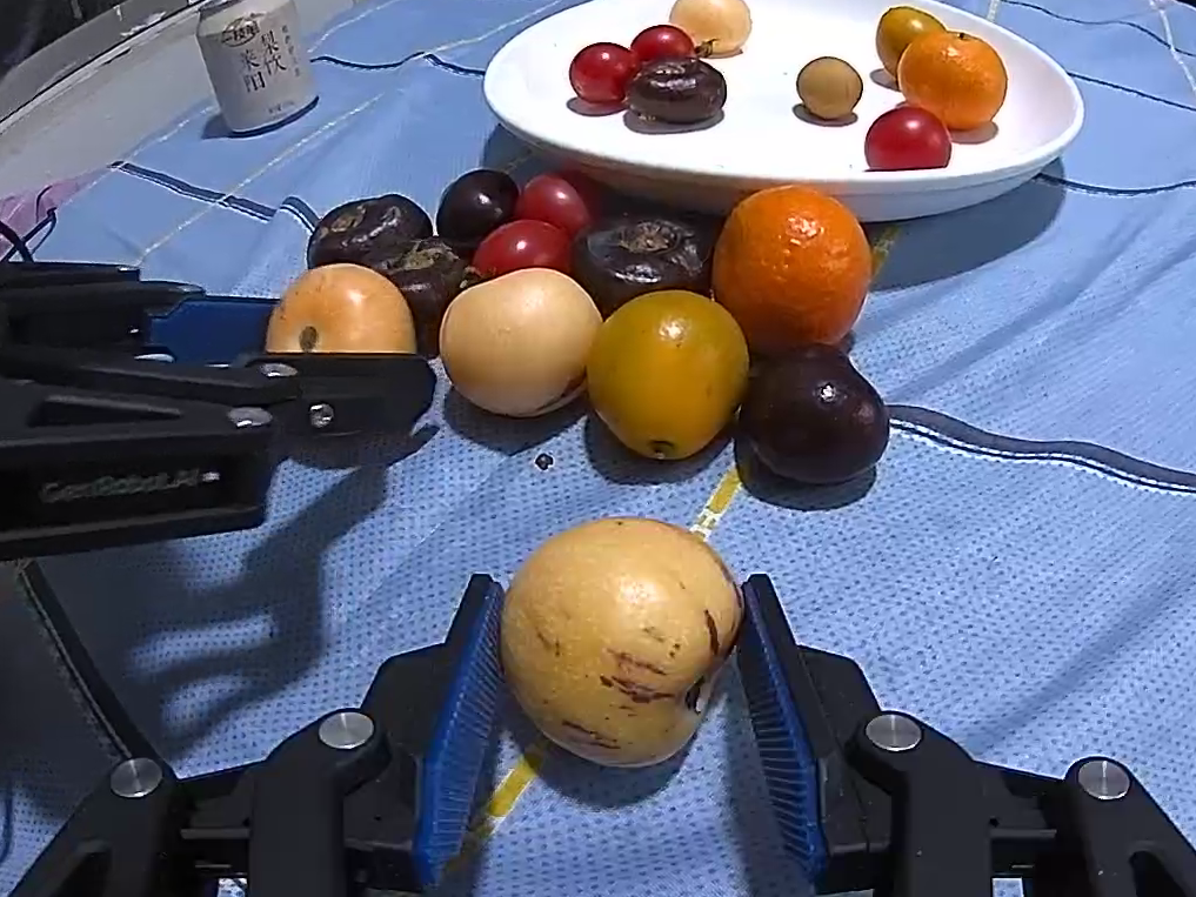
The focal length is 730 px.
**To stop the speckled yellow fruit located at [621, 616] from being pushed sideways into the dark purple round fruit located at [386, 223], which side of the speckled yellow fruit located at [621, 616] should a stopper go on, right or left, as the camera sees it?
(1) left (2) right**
1

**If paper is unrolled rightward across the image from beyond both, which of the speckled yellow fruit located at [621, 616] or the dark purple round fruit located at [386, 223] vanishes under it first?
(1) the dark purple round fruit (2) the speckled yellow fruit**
1

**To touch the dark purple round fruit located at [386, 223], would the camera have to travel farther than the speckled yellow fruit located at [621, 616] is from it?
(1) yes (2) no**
1

